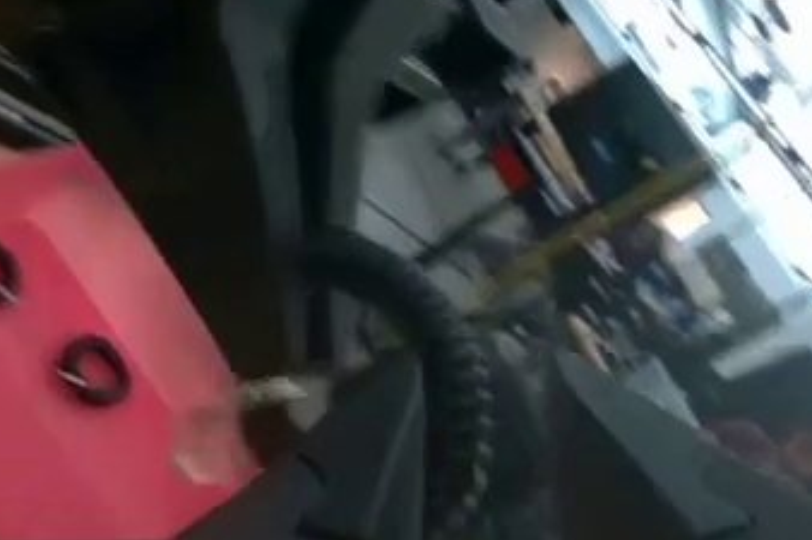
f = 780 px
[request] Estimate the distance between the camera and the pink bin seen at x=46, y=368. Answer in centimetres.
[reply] About 43.9 cm from the camera.
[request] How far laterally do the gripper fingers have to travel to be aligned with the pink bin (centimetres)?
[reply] 22.1 cm left, more or less.
